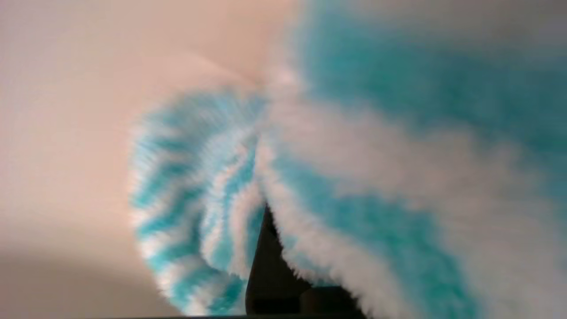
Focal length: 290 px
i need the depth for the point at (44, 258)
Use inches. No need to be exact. 8 inches
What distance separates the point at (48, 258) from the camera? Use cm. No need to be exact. 20 centimeters
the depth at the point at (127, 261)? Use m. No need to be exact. 0.21 meters
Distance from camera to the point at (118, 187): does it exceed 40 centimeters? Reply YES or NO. NO
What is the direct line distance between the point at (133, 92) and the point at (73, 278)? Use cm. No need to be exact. 14 centimeters
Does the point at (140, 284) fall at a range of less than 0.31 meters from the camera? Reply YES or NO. YES
